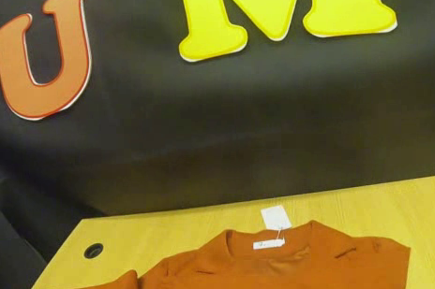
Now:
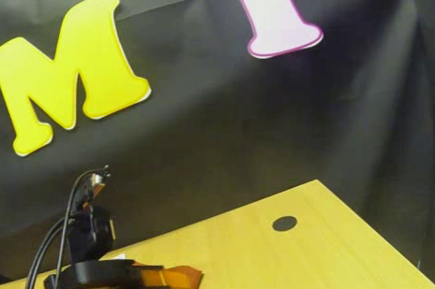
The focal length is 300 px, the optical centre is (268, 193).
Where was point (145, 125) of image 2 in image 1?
[380, 61]
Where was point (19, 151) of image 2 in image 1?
[186, 54]
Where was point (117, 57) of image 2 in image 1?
out of view
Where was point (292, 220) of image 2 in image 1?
out of view
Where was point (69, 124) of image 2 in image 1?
[277, 34]
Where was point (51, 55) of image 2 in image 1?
out of view
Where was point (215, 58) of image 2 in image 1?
out of view
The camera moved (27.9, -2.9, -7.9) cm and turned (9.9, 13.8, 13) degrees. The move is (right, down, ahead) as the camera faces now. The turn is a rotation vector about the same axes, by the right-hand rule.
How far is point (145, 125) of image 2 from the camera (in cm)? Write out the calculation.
Same point in image 1: (380, 61)
Lens distortion: too large to triangulate
Estimated depth ≈ 57.8 cm
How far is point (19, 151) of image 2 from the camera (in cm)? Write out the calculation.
Same point in image 1: (186, 54)
Lens distortion: too large to triangulate
Estimated depth ≈ 50.3 cm
